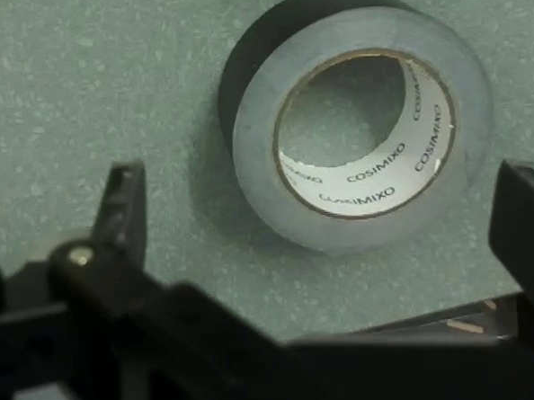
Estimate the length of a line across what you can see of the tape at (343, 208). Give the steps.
Physical size ≈ 11.2 cm
Edges: (231, 154), (483, 72)
Size in the image = √((483 − 231)² + (154 − 72)²) = 265 px
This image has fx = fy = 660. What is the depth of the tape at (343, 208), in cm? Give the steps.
Distance from the camera = focal length × physical size ÷ size in the image = 660 × 11.2 ÷ 265 = 27.9 cm
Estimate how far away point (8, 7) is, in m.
0.308
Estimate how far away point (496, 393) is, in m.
0.086
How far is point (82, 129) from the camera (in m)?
0.331
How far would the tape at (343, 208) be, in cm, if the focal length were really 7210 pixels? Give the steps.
Distance from the camera = focal length × physical size ÷ size in the image = 7210 × 11.2 ÷ 265 = 304.7 cm
